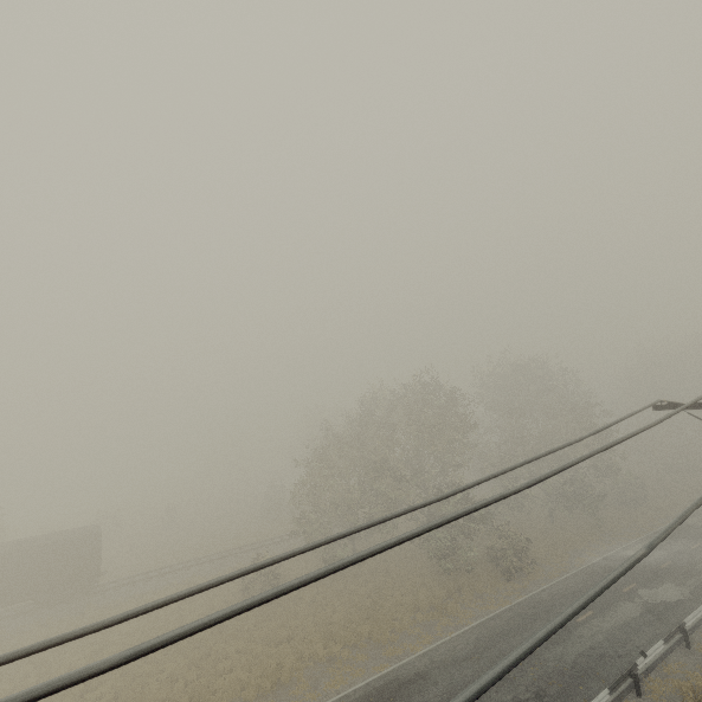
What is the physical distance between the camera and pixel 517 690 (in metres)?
16.3

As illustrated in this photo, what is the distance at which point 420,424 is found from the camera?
30966mm

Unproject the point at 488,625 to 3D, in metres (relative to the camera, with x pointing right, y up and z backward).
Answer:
(7.70, -15.49, -21.32)

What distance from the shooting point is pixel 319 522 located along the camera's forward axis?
31096mm

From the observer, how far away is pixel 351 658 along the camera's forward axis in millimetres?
19995

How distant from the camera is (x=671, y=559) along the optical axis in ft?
88.2

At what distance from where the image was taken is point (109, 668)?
7.48ft

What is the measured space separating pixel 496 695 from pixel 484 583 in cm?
1105

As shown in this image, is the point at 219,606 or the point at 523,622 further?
the point at 219,606

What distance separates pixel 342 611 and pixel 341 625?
1.77 metres

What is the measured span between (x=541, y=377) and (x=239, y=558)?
33.1 m

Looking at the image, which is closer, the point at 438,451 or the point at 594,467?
the point at 438,451

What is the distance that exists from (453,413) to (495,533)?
30.0 feet

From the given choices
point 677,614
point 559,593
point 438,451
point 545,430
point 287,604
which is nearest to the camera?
point 677,614

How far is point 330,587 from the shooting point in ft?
93.3

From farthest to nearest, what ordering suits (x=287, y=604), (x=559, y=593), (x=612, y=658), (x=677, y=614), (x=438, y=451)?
(x=438, y=451), (x=287, y=604), (x=559, y=593), (x=677, y=614), (x=612, y=658)

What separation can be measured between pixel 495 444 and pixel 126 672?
1377 inches

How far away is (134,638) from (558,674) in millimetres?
24047

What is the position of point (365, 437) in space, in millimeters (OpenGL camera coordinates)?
(1197, -7339, -31548)

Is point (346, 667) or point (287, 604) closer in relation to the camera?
point (346, 667)
